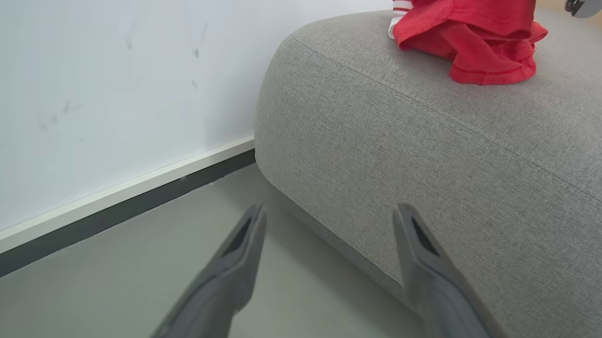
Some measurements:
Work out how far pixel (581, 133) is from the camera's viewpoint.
roughly 0.278m
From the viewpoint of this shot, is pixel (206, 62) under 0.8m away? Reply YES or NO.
YES
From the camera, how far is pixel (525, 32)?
roughly 0.305m
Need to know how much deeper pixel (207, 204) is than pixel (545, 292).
roughly 0.325m
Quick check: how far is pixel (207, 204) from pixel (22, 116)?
roughly 0.285m
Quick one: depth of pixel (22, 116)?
roughly 0.376m
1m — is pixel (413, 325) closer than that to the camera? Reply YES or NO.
YES
